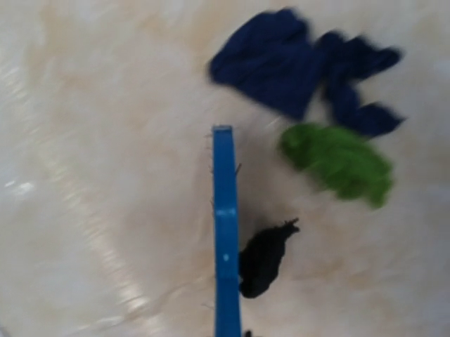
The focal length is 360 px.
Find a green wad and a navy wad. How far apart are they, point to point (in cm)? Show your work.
Green wad: at (337, 161), depth ≈ 19.7 cm
Navy wad: at (281, 60), depth ≈ 19.3 cm
Offset across the image ≈ 6.5 cm
Depth offset = 19.7 − 19.3 = 0.4 cm
Straight-line distance = √(offset across the image² + depth offset²) = √(6.5² + 0.4²) = 6.5 cm
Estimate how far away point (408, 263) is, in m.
0.22
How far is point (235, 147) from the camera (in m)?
0.20
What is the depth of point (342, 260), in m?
0.21
